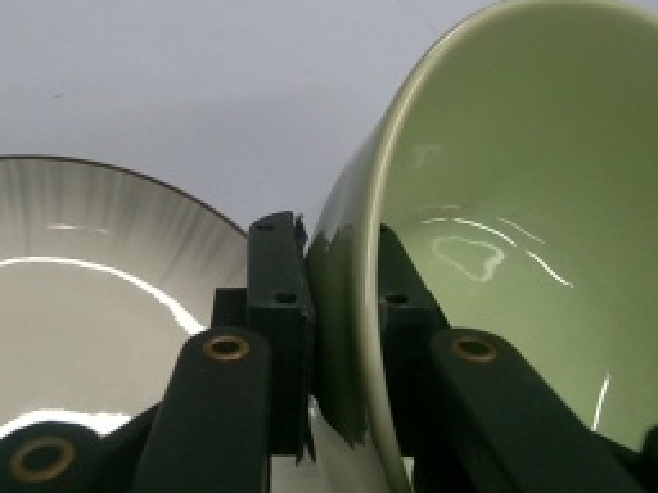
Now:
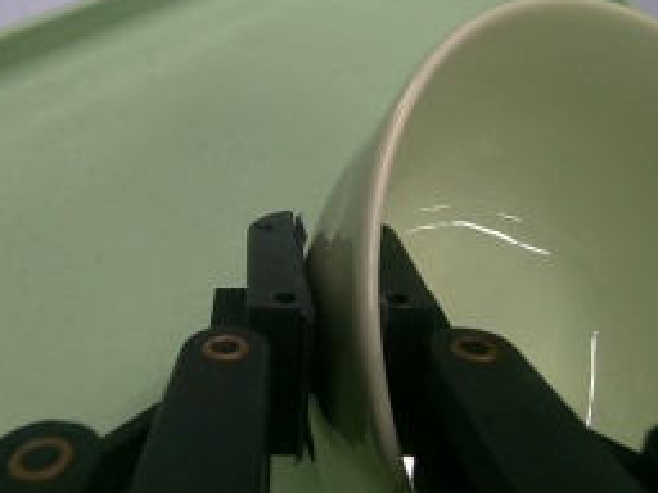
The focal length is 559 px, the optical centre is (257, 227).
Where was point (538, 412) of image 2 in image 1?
on the gripper
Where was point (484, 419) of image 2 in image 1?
on the gripper
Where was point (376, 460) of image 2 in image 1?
on the gripper
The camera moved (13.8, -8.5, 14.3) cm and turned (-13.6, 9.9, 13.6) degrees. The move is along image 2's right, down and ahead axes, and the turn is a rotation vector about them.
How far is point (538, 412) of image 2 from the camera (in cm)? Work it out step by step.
In image 1: it moves with the camera, so can't triangulate
Depth: about 5.7 cm
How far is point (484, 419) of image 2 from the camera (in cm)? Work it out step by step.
In image 1: it moves with the camera, so can't triangulate
Depth: about 5.6 cm
